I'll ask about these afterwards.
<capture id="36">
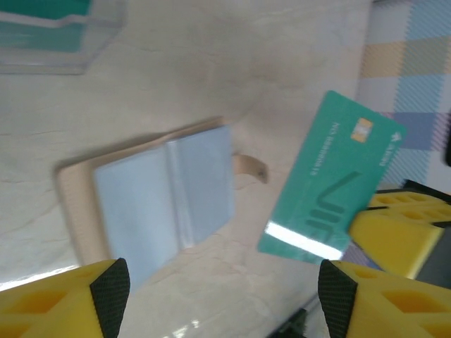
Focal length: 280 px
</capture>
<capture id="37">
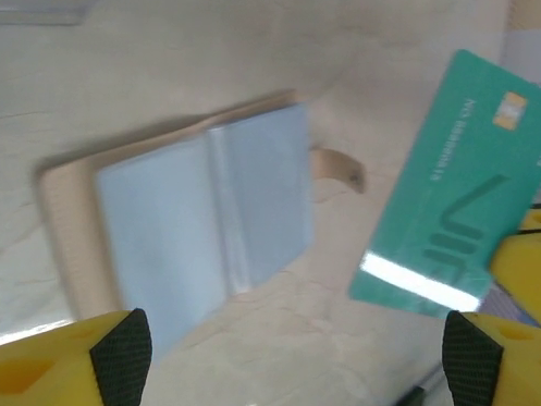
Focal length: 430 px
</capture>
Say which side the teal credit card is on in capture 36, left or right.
right
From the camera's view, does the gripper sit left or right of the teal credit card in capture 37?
left
